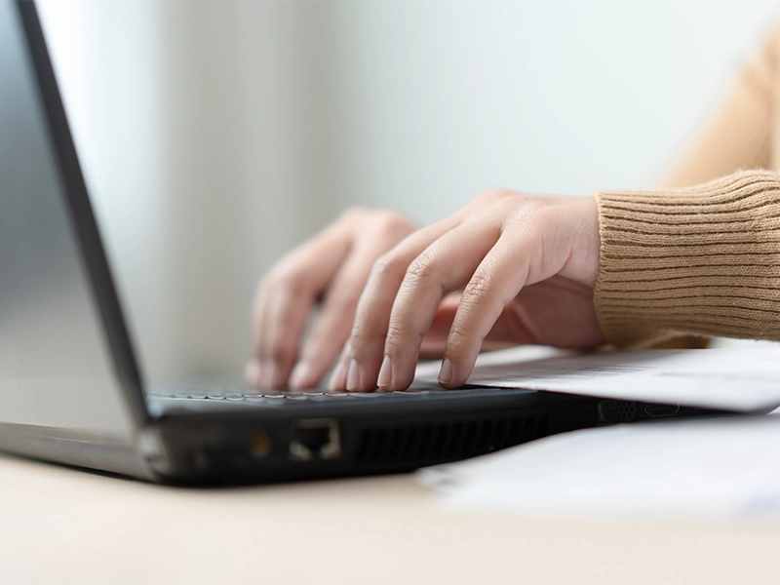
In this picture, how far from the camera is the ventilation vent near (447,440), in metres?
0.34 metres
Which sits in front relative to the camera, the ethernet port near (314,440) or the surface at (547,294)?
The ethernet port near (314,440)
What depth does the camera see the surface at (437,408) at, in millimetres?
337 millimetres
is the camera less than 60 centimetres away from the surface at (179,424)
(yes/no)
Yes
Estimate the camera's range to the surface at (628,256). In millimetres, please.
422 millimetres
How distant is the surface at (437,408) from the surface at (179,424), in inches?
3 inches
